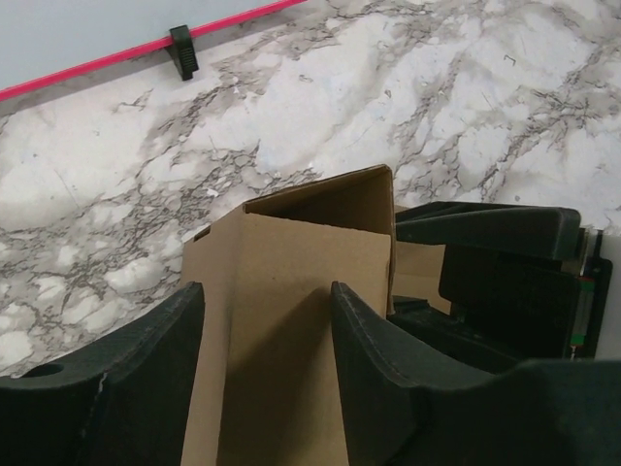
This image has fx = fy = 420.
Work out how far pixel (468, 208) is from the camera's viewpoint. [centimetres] 23.9 centimetres from the camera.
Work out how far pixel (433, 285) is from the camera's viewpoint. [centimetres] Roughly 36.8 centimetres.
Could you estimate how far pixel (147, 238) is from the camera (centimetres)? About 30.1 centimetres.
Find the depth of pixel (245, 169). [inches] 13.0 inches from the camera.
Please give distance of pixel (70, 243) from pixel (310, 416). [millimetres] My estimate is 224 millimetres.
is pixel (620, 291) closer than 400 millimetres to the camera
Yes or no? yes
